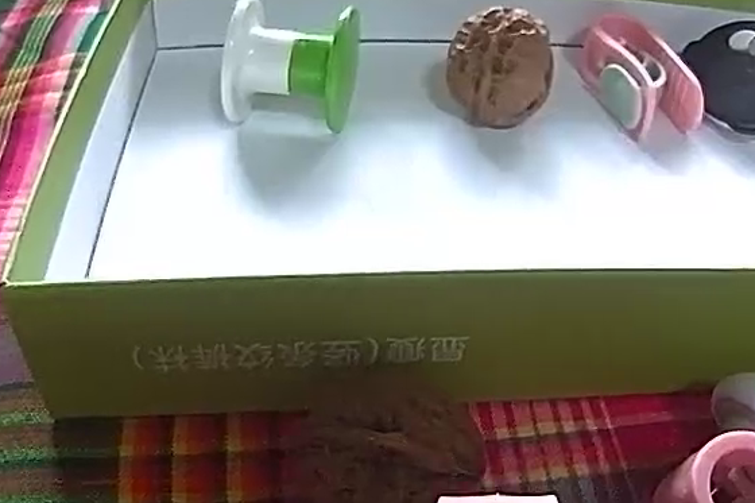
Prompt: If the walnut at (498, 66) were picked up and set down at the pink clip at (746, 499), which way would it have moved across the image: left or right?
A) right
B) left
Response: A)

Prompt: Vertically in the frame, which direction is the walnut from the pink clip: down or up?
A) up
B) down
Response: A)

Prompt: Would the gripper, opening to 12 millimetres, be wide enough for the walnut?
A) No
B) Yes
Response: A)

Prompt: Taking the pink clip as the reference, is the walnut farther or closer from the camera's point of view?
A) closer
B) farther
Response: B)

